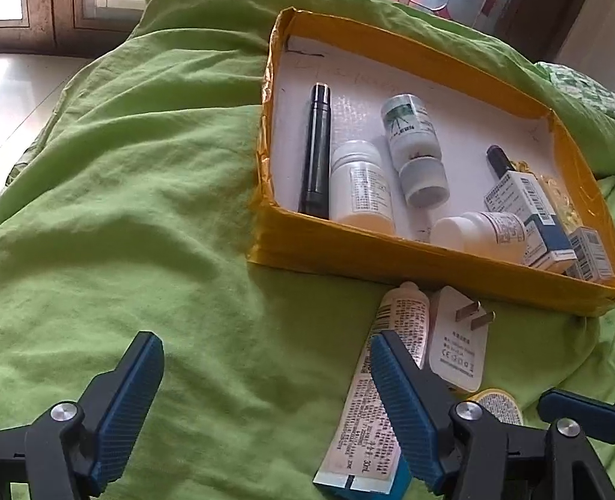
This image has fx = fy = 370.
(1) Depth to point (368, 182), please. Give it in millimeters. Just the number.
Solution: 180
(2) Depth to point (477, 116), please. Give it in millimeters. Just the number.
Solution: 323
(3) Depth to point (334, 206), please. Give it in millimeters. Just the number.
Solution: 181
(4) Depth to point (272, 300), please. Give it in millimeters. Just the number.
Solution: 163
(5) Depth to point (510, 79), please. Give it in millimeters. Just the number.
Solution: 328
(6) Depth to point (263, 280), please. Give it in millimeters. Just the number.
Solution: 167
